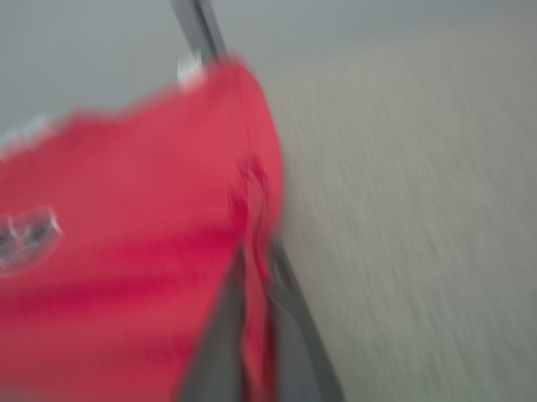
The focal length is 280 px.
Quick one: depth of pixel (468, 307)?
8.9 centimeters
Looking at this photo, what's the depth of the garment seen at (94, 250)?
13.1 centimeters
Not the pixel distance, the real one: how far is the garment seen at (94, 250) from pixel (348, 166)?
13.4 centimeters
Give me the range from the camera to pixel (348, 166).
14.1 centimeters
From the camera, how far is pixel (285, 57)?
54.2 centimeters
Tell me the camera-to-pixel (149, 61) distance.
54.4 centimeters
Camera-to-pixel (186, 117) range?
20.1 centimeters
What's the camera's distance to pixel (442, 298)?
9.2 centimeters
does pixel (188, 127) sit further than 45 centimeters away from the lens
no
